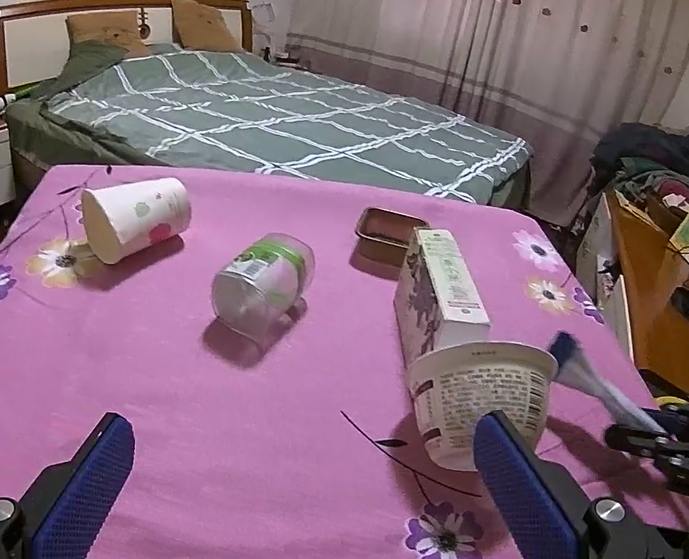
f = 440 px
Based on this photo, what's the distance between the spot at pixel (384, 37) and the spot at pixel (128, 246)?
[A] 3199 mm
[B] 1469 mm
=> A
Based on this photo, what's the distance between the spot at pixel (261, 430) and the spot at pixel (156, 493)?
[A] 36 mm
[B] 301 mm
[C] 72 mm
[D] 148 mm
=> C
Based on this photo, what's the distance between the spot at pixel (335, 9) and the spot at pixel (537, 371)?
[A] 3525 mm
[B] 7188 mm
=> A
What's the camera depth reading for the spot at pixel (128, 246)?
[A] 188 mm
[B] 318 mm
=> B
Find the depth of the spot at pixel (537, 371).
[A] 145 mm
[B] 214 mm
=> B
